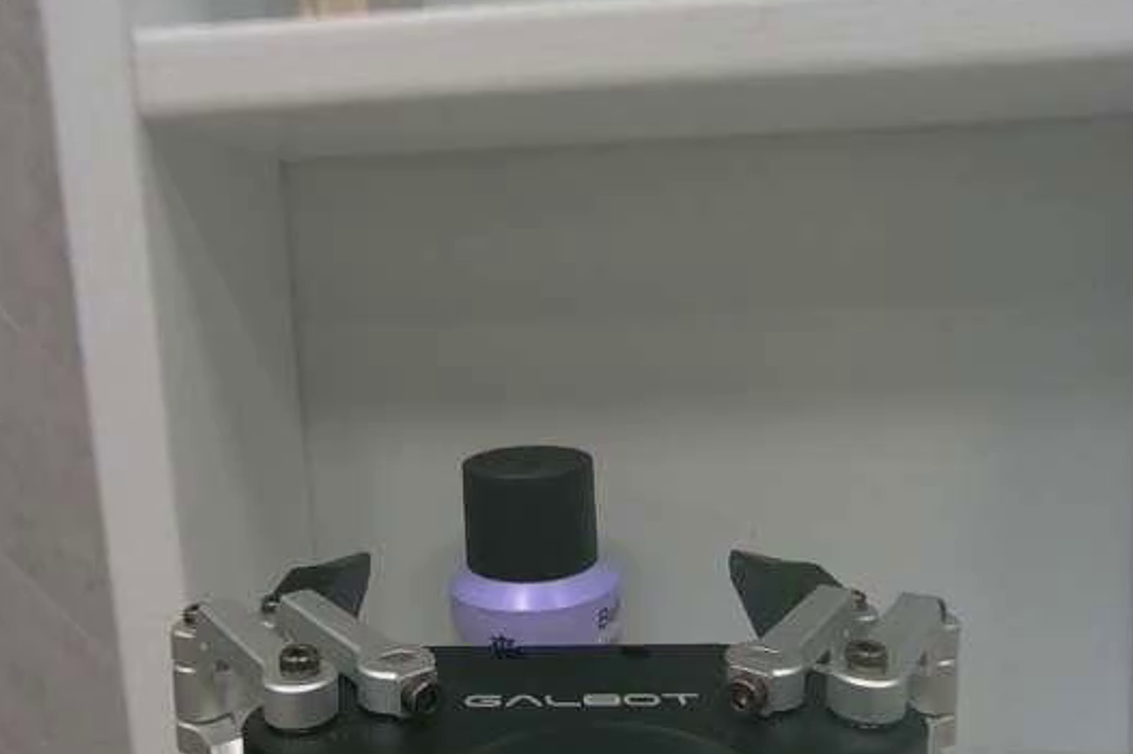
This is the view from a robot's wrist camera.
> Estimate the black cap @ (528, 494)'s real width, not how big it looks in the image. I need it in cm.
approximately 3.3 cm
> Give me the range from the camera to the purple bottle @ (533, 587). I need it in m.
approximately 0.210 m
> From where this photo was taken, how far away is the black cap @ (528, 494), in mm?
approximately 208 mm
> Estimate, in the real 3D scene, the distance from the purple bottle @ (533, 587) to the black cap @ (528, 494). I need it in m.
approximately 0.023 m
